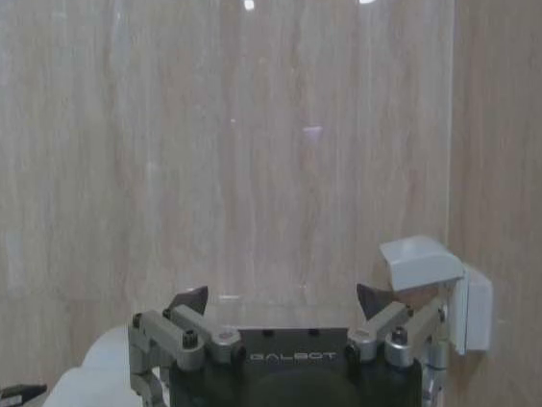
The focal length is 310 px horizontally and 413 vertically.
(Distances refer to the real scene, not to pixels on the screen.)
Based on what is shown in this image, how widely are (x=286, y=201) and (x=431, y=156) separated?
0.986 ft

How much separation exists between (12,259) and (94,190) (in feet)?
0.788

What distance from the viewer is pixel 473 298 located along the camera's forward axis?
0.491 m

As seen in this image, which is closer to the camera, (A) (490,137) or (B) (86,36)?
(A) (490,137)

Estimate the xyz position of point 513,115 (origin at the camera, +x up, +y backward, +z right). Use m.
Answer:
(0.094, -0.443, 0.348)

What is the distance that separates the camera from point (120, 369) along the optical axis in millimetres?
472

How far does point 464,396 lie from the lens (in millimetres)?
584

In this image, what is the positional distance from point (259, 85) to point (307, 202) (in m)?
0.206

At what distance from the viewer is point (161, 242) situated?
2.236 feet

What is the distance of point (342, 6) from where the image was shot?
0.621 meters

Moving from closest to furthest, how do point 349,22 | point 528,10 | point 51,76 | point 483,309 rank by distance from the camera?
point 528,10 < point 483,309 < point 349,22 < point 51,76

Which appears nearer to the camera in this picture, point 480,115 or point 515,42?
point 515,42

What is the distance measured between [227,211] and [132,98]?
0.273 meters

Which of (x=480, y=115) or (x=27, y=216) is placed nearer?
(x=480, y=115)

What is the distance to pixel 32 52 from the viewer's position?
68.3 centimetres

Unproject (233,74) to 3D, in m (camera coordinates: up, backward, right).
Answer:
(0.200, -0.643, -0.079)

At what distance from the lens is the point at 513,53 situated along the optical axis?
443 millimetres

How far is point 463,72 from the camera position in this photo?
57.3cm

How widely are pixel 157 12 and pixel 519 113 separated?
0.661 meters

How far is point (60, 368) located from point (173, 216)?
38.7 cm

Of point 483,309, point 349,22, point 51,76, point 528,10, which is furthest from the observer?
point 51,76

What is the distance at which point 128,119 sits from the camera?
2.193 feet

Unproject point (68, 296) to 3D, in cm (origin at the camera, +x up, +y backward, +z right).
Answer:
(-16.0, -70.9, -46.4)
